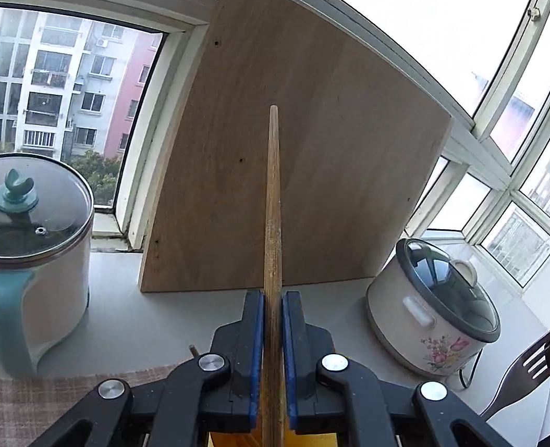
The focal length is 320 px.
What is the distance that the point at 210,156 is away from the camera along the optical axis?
0.364 m

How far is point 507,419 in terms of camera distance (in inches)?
19.67

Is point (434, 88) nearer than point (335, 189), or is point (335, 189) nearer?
point (335, 189)

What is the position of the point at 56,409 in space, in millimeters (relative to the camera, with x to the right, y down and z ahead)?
(-217, 188, 225)

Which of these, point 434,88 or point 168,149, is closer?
point 168,149

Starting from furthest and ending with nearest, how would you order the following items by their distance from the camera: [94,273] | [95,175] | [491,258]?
[491,258] > [95,175] > [94,273]

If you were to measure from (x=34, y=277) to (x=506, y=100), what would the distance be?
1192mm

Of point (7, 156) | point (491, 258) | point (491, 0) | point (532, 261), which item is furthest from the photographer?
point (491, 258)

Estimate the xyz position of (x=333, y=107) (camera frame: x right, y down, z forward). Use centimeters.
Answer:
(8.1, -16.0, 41.9)

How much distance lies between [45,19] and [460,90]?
3.126 ft

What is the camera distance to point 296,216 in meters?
0.491

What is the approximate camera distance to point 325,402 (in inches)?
2.69

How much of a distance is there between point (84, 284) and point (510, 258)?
182.0 cm

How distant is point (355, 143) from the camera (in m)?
0.476

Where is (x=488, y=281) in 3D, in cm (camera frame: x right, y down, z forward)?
(96.7, 26.6, 120.4)

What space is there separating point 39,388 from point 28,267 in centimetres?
14.8

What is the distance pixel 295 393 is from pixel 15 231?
260 millimetres

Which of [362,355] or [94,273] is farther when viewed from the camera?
[362,355]

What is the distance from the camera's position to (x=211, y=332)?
1.365 ft

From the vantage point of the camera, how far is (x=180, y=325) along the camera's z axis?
0.399m

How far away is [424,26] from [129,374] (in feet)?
2.642

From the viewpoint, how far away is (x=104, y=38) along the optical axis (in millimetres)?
311

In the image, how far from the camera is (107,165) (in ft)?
1.416
